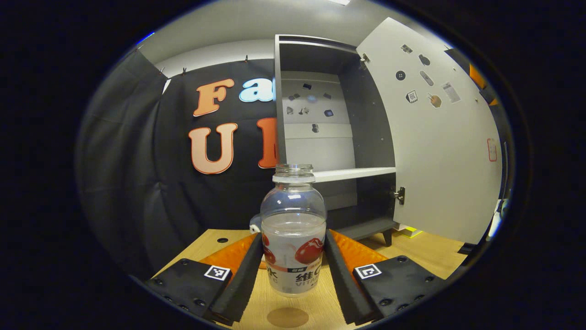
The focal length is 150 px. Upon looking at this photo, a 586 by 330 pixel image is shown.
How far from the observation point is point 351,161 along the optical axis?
2.255 ft

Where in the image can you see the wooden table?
(412, 256)

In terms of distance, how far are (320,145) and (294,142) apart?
0.395ft

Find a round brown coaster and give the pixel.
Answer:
(287,317)

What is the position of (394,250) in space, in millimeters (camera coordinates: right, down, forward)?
(361, 345, 358)

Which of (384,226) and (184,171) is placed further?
(184,171)

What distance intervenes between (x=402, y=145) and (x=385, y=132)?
10.3 cm

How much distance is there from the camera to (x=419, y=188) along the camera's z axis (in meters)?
0.30

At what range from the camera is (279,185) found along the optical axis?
0.12 m

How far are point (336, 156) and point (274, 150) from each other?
34.9 cm

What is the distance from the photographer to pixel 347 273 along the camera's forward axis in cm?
6.3

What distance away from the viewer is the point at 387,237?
39.8cm

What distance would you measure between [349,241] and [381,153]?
0.48m

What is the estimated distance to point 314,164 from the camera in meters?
0.66

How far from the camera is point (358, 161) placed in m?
0.65

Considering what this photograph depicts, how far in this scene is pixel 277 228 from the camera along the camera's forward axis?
10.6 cm

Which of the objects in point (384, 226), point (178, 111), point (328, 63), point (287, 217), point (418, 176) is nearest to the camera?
point (287, 217)

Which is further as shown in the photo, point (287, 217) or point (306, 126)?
point (306, 126)

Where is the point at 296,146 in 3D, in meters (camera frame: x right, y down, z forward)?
(0.003, -0.104, 0.646)

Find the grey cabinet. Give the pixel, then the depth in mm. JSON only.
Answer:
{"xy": [329, 133], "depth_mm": 667}
